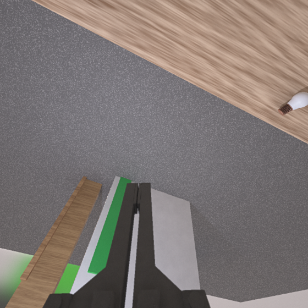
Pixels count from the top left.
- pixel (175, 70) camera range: 0.23 m
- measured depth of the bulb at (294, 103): 0.23 m
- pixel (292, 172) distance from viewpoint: 1.30 m
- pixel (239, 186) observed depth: 1.46 m
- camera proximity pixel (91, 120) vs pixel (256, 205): pixel (91, 120)
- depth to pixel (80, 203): 1.36 m
